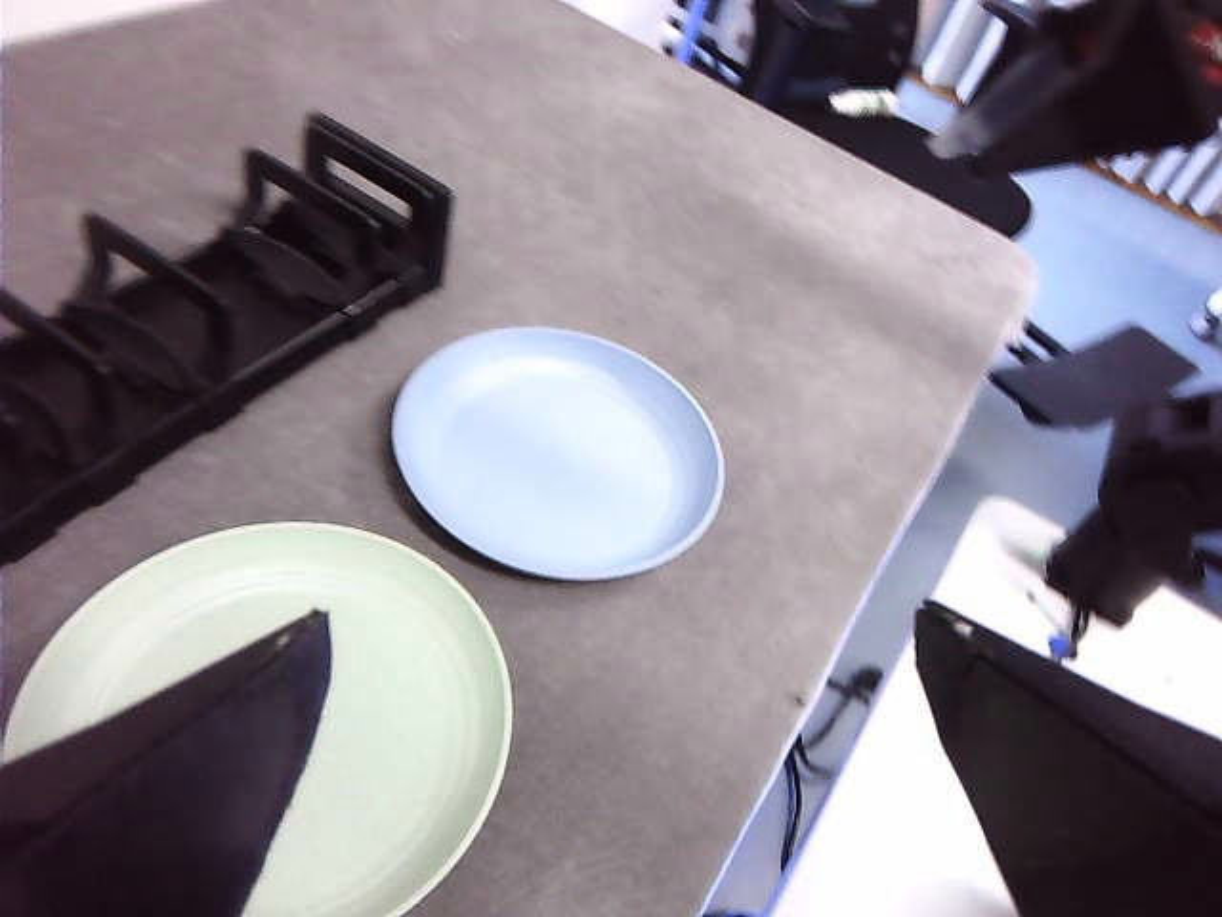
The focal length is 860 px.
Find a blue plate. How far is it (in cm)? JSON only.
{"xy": [560, 451], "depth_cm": 54.1}
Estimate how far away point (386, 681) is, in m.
0.414
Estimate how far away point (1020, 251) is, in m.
0.860
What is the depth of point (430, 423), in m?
0.523
